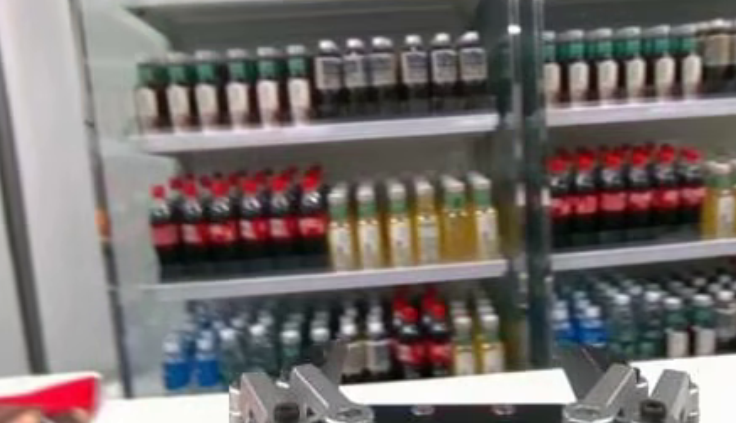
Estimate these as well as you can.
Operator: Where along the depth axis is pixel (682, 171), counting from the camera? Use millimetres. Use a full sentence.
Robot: Seen from the camera, pixel (682, 171) lies at a depth of 1344 mm.
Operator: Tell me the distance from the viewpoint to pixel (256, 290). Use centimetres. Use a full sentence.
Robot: In camera coordinates, pixel (256, 290) has a depth of 135.2 cm.
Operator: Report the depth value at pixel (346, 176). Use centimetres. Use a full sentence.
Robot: Pixel (346, 176) is at a depth of 165.8 cm.
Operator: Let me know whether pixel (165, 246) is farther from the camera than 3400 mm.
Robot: no
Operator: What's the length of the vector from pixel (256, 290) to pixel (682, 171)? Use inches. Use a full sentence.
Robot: Pixel (682, 171) lies at a distance from pixel (256, 290) of about 43.4 in.
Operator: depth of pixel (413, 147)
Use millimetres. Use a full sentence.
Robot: Pixel (413, 147) has a depth from the camera of 1643 mm.
